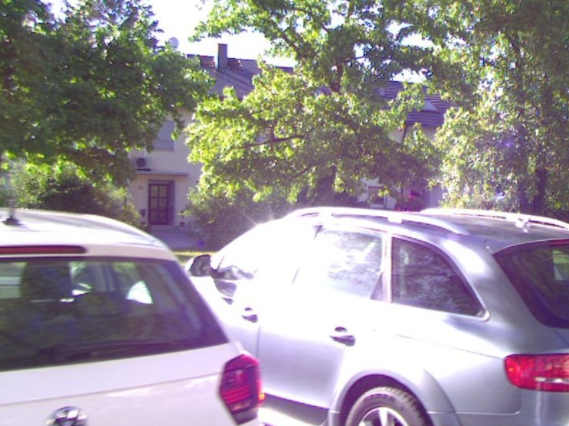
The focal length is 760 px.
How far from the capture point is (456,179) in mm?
23769

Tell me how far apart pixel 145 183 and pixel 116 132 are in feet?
70.2

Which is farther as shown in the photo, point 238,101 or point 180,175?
point 180,175

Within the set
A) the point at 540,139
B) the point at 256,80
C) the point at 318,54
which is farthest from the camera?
the point at 540,139

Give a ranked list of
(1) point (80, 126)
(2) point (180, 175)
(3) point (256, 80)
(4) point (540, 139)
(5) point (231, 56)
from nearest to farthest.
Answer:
(1) point (80, 126)
(3) point (256, 80)
(4) point (540, 139)
(2) point (180, 175)
(5) point (231, 56)

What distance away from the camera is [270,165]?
789 inches

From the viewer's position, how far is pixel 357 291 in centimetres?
415

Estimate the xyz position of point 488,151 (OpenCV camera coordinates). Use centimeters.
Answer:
(646, -187, 2339)

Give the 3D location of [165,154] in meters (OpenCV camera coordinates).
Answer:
(-5.54, -2.67, 37.23)

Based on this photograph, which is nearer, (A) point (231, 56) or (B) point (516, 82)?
(B) point (516, 82)

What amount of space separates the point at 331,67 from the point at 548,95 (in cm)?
795

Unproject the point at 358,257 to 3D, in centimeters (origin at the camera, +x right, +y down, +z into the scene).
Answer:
(42, 24, 420)

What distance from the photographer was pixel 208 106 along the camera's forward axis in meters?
18.1

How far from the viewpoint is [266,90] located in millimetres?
17681

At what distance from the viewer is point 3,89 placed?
51.2ft

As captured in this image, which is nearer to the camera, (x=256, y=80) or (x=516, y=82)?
(x=256, y=80)

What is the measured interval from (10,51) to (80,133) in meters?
3.09

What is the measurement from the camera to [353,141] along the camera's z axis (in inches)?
683

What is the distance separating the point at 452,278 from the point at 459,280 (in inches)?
2.7

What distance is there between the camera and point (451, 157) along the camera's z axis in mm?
23666

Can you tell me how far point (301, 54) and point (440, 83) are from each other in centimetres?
361

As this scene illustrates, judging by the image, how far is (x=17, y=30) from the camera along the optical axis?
1633cm

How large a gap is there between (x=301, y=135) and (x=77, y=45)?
256 inches
